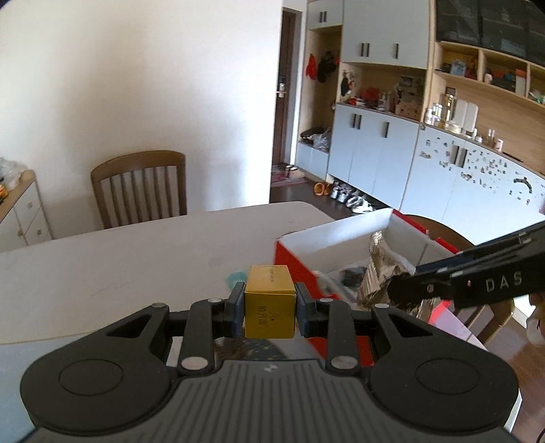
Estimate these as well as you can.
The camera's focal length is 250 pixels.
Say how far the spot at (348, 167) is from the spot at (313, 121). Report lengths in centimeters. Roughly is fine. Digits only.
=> 97
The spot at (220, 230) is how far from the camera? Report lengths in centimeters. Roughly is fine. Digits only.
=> 56
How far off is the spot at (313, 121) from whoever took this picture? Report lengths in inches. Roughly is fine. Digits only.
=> 119
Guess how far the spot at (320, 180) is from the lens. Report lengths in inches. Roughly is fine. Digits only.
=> 113
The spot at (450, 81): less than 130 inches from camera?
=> Yes.
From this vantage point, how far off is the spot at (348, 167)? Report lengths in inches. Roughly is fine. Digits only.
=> 96
